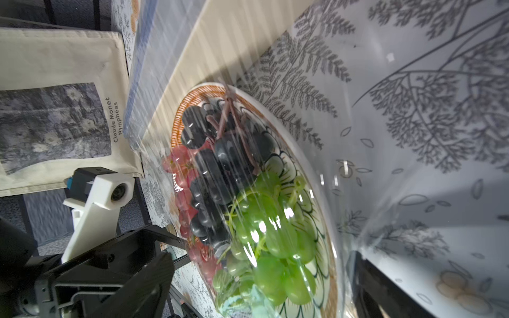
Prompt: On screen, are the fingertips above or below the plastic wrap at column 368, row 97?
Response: below

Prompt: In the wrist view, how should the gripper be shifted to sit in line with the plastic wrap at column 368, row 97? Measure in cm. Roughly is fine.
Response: right: 5, up: 7

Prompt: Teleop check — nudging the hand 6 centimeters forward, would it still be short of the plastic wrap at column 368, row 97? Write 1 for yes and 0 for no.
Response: 0

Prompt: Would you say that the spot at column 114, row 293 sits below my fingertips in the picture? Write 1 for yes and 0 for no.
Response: 1

